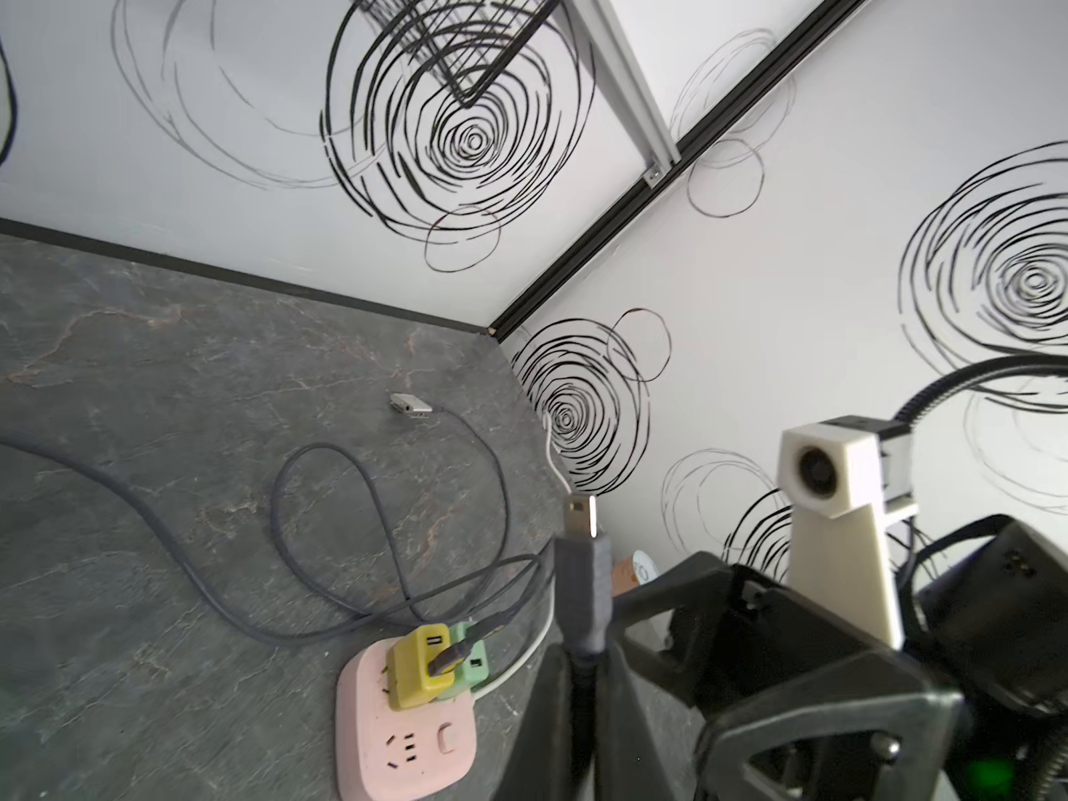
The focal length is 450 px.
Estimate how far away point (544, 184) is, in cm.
64.6
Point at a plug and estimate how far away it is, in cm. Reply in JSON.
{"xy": [412, 688], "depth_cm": 30.2}
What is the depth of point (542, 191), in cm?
65.4
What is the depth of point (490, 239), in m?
0.676
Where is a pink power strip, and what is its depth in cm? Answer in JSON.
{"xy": [408, 752], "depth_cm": 30.8}
